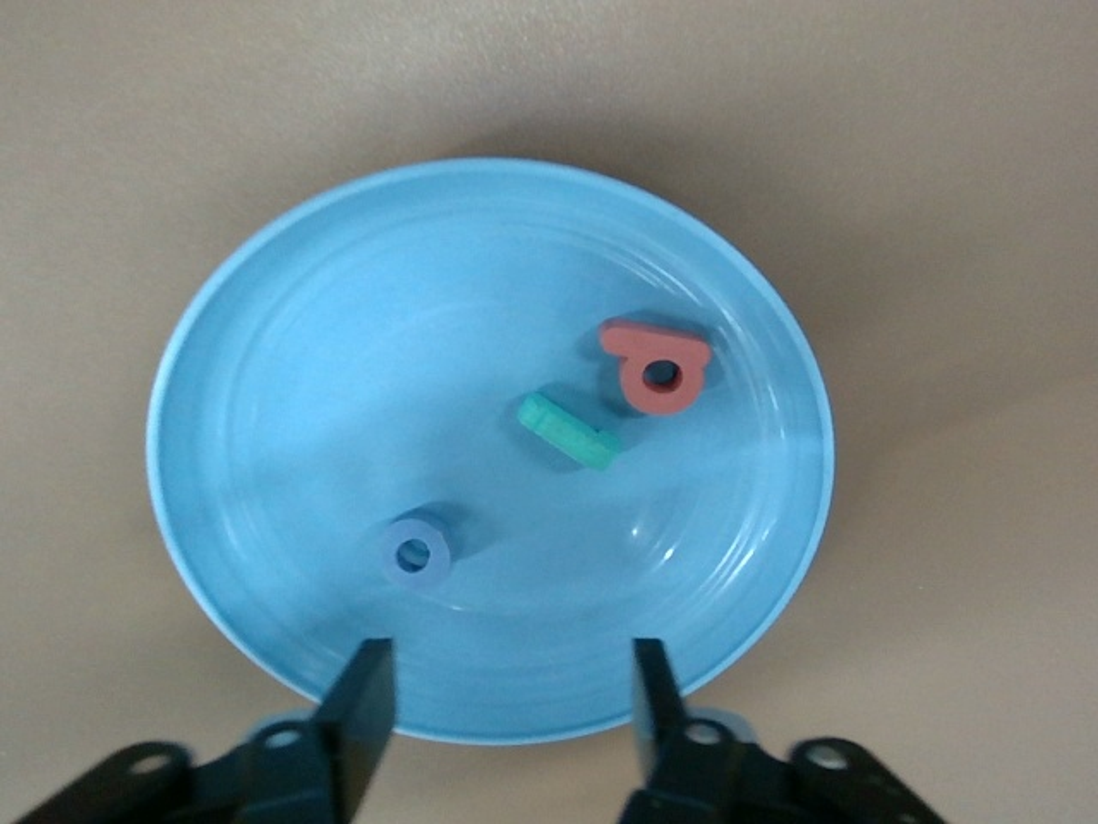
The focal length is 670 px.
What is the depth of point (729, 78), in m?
0.170
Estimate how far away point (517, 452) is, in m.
0.208
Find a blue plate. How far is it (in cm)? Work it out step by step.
Location: (349, 369)
Edges: (148, 451), (832, 451)
Span in the image = 832 − 148 = 684 px
Physical span ≈ 19.1 cm
Distance from the camera = focal length × physical span ÷ span in the image = 670 × 19.1 ÷ 684 = 18.7 cm
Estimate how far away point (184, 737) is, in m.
0.260
